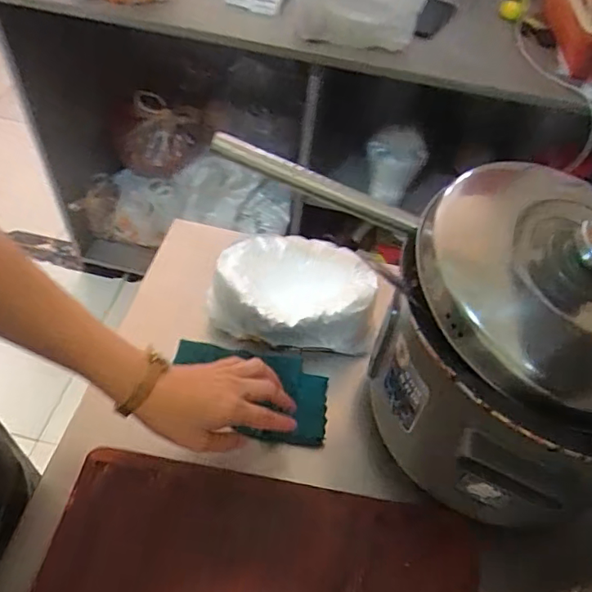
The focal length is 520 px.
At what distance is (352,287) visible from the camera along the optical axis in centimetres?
56.7

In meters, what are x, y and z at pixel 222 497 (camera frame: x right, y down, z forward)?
(-0.070, 0.192, 0.496)

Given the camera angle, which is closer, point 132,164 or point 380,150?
point 380,150

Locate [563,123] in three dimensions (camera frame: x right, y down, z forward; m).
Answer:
(0.548, -0.352, 1.069)

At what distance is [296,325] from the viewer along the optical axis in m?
0.56

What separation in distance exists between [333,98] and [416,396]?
93.7 cm

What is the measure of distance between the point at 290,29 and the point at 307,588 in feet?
3.01

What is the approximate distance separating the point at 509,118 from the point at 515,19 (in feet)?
0.65

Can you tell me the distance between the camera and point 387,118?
1254 millimetres

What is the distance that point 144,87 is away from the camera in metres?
1.42

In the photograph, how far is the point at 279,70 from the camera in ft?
4.10

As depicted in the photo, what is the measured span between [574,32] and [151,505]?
3.828ft

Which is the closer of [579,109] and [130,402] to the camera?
[130,402]

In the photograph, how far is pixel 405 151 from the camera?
115.2 cm

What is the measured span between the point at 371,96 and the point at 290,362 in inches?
30.61

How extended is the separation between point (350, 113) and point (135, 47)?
0.59 metres

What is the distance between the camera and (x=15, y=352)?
2.068ft

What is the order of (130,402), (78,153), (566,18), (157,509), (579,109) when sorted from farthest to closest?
1. (78,153)
2. (566,18)
3. (579,109)
4. (157,509)
5. (130,402)

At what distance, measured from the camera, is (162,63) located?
1.36 m

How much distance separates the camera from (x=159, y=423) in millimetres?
449

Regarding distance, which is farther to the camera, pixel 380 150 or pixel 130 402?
pixel 380 150

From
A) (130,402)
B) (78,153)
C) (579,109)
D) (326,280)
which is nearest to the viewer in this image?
(130,402)

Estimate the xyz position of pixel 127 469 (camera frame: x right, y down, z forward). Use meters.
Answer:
(-0.162, 0.168, 0.505)
